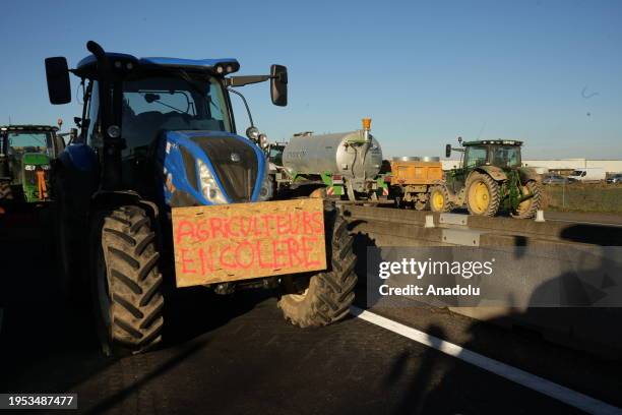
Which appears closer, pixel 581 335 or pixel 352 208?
pixel 581 335

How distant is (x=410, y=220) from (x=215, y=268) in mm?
7317

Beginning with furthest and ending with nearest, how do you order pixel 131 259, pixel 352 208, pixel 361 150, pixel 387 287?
pixel 361 150 → pixel 352 208 → pixel 387 287 → pixel 131 259

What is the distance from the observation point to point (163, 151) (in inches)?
228

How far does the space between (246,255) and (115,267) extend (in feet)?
3.49

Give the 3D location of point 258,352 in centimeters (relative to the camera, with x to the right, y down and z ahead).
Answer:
(-47, 129, 543)

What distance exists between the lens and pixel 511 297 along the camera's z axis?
596 centimetres

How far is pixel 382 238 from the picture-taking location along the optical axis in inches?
339

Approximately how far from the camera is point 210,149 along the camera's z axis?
5.58 meters

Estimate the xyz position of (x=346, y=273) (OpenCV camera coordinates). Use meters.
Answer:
(0.33, 0.62, 5.80)

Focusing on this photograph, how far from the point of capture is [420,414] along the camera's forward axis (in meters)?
3.91

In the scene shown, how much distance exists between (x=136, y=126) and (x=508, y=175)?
1578 centimetres

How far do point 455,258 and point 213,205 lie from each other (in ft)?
10.4

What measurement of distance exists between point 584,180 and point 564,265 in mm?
76892

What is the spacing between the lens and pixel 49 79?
19.3 feet

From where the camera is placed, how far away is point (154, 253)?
4.99 meters

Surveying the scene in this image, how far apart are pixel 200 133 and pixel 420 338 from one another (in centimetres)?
285

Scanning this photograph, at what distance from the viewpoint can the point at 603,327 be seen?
4.89 m

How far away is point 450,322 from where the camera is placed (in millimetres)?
6309

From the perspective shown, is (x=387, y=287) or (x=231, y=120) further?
(x=387, y=287)

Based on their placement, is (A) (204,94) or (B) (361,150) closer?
(A) (204,94)

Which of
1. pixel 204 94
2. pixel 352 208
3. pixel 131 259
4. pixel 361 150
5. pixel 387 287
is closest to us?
pixel 131 259

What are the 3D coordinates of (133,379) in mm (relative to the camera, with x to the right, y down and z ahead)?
(-1387, 1347, 4773)
